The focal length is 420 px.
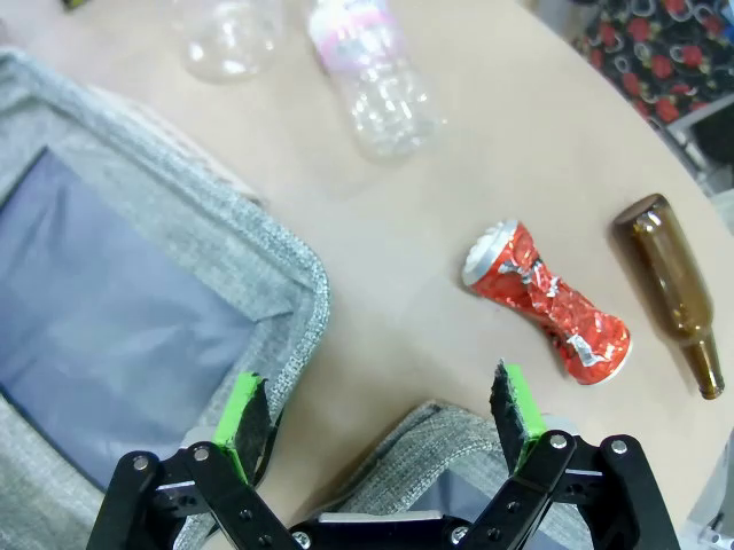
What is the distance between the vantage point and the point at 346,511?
20.6 centimetres

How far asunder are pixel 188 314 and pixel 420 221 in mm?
160

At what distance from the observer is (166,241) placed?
240mm

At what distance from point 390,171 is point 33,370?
28.5 cm

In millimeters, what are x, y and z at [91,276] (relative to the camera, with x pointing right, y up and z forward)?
(-181, 4, 234)

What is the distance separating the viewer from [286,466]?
24.6cm

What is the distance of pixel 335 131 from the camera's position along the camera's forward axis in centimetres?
27.1

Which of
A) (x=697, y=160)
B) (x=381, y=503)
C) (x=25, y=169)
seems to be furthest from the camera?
(x=697, y=160)

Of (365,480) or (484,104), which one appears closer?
(365,480)

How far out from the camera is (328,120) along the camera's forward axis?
0.889ft

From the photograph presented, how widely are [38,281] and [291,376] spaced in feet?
0.695

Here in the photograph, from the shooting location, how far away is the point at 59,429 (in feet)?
0.711

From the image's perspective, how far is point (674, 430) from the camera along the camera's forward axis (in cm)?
29.6

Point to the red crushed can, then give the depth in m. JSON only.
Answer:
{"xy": [549, 300], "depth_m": 0.232}

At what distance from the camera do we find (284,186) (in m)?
0.263

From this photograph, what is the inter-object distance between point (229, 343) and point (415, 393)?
0.121m

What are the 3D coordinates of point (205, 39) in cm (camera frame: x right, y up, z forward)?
(-12.2, 18.4, 26.3)

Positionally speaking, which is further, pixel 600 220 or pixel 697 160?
pixel 697 160
